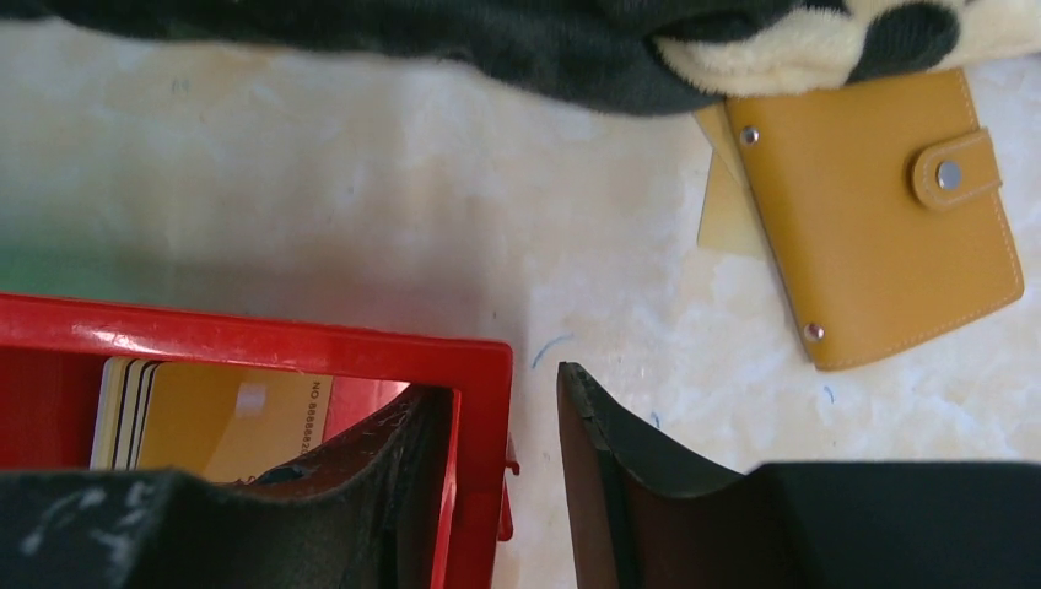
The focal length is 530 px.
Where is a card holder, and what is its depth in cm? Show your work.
Position in the image: (869, 160)
Edge pixels: (768, 241), (998, 169)
Size in pixels = sqrt((998 - 768)^2 + (241 - 169)^2) = 241 px
True size ≈ 8.0 cm
Depth = focal length * true size / size in pixels = 530 * 8.0 / 241 = 17.6 cm
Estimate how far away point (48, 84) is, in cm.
17.4
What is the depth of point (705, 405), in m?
0.195
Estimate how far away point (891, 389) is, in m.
0.201
